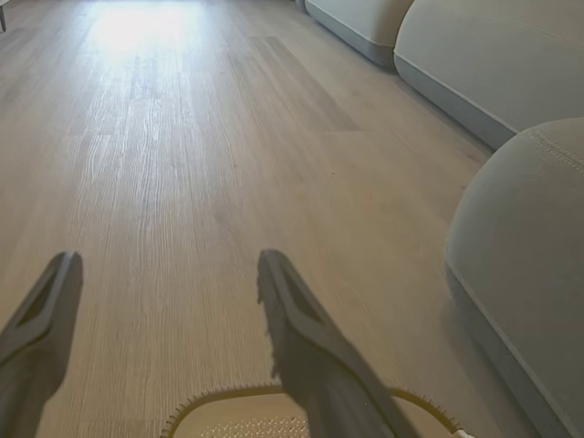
Operator: Please report the distance between the lens and the sofa @ 515,50.
[A] 81.1 cm
[B] 121.3 cm
[C] 271.8 cm
[D] 181.6 cm
Robot: B
Operator: Range to the point at 179,160?
[A] 51.5 cm
[B] 171.3 cm
[C] 76.8 cm
[D] 114.7 cm
Robot: D
Operator: What's the distance to the point at 447,109 from the camera position?
[A] 146.7 cm
[B] 81.2 cm
Robot: A
Operator: How far back from the lens is the point at 216,96?
[A] 320.1 cm
[B] 154.3 cm
[C] 664.0 cm
Robot: B
Operator: depth from camera for the point at 472,312
[A] 16.8 cm
[B] 44.0 cm
[C] 71.2 cm
[D] 27.2 cm
Robot: C
